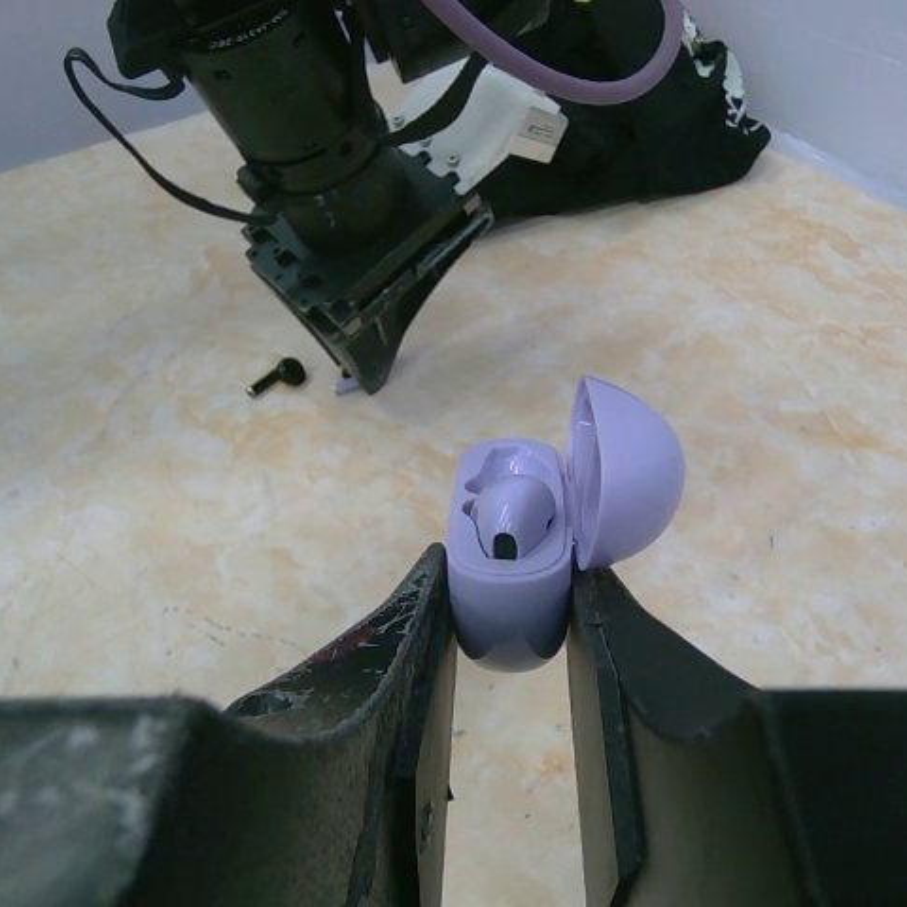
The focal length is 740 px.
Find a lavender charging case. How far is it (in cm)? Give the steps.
Position in the image: (533, 514)
Edge pixels: (454, 617), (643, 404)
Span in the image = sqrt((643 - 454)^2 + (617 - 404)^2) = 285 px
Physical span ≈ 4.7 cm
Depth = focal length * physical span / span in the image = 740 * 4.7 / 285 = 12.2 cm
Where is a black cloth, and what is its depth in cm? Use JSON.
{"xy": [684, 140], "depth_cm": 53.7}
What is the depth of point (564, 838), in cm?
27.1
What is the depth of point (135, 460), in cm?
37.5
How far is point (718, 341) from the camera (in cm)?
45.9
